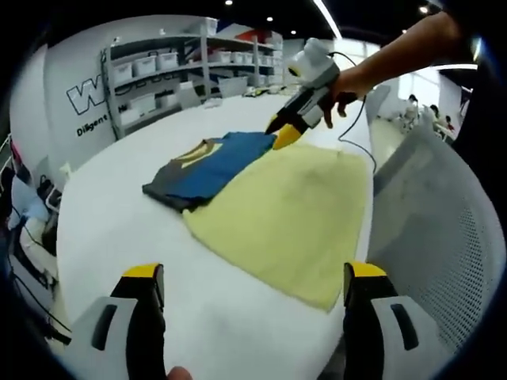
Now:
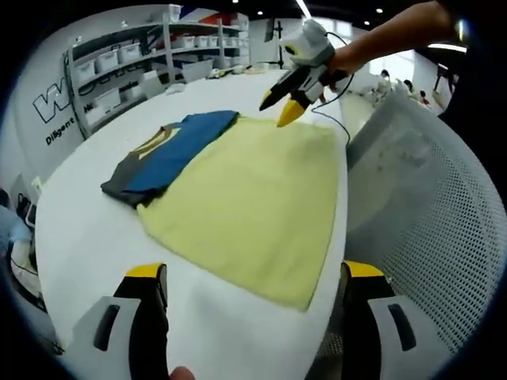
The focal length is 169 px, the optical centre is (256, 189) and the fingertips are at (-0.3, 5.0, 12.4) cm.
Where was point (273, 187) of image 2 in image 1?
[308, 205]
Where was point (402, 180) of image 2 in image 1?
[420, 207]
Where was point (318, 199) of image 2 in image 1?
[345, 219]
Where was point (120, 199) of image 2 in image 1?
[163, 201]
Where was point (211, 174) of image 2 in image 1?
[254, 190]
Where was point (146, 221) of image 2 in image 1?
[192, 225]
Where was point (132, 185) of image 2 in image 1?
[176, 191]
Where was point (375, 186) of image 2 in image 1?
[396, 211]
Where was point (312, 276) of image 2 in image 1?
[337, 282]
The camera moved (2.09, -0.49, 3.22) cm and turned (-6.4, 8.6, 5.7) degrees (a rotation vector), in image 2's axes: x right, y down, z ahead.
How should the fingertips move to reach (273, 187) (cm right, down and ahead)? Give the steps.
In image 1: (308, 205)
Lens distortion: too large to triangulate
Estimated depth ≈ 22.9 cm
Right of the camera = (x - centre x) × depth / focal length = (273 - 256) × 22.9 / 169 = 2.3 cm
Down from the camera = (y - centre y) × depth / focal length = (187 - 189) × 22.9 / 169 = -0.3 cm
From the fingertips = (right, down, depth) - fingertips = (2.3, -0.3, 22.9) - (-0.3, 5.0, 12.4) = (2.6, -5.3, 10.5) cm
Is that point where the fingertips would close? no
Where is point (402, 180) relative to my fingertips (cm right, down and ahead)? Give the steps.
In image 1: (420, 207)
Lens distortion: too large to triangulate
Estimated depth ≈ 15.5 cm
Right of the camera ≈ 18.5 cm
Down from the camera ≈ -1.1 cm
From the fingertips = (right, down, depth) - fingertips = (18.5, -1.1, 15.5) - (-0.3, 5.0, 12.4) = (18.8, -6.1, 3.1) cm
Is that point where the fingertips would close? no
